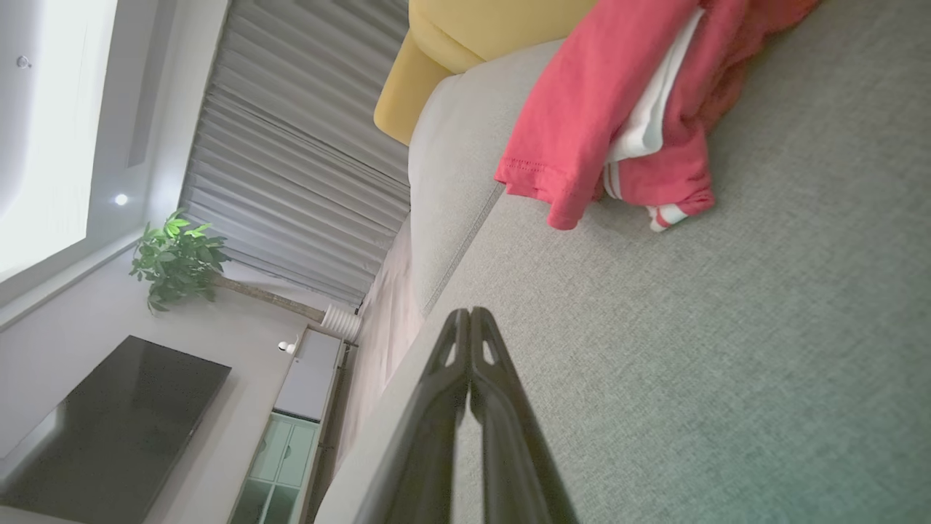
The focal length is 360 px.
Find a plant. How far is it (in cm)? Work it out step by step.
Pixel: (174, 262)
Edge pixels: (160, 311), (194, 227)
Size in the image = √((194 - 160)² + (311 - 227)²) = 91 px
Physical size ≈ 77.7 cm
Distance from the camera = focal length · physical size / size in the image = 360 · 77.7 / 91 = 307.4 cm
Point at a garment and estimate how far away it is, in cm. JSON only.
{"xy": [603, 110], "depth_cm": 16.5}
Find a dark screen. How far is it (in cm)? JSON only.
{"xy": [110, 415], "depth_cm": 196.8}
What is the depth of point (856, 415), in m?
0.095
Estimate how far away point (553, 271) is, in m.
0.236
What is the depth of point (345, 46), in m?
3.068
